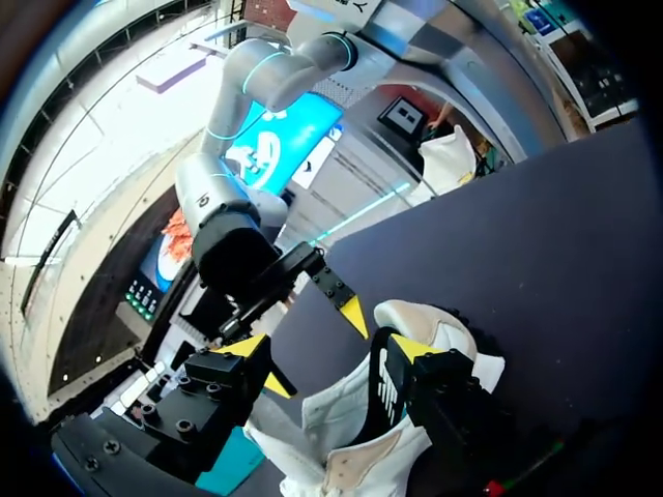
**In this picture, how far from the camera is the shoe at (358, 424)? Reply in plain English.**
From the lens, the shoe at (358, 424) is about 15.5 cm away.

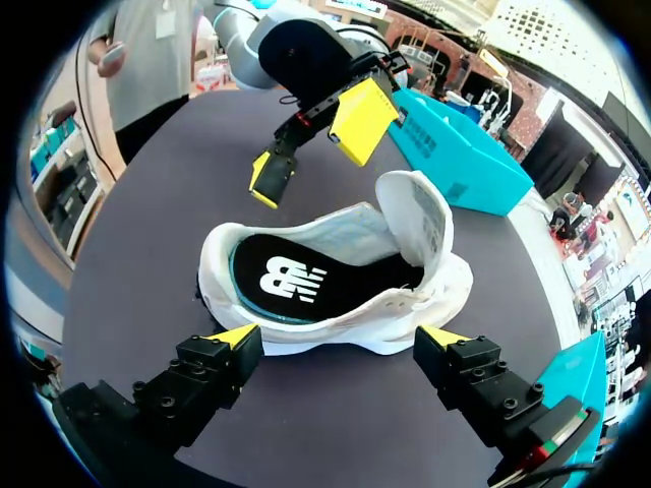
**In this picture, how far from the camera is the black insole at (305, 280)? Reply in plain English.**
From the lens, the black insole at (305, 280) is about 15.2 cm away.

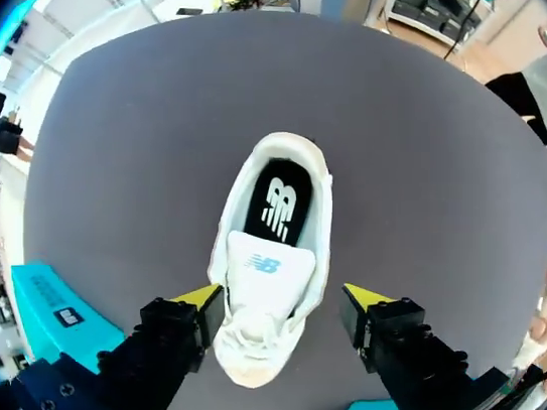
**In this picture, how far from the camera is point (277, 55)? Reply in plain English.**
From the lens, point (277, 55) is about 27.2 cm away.

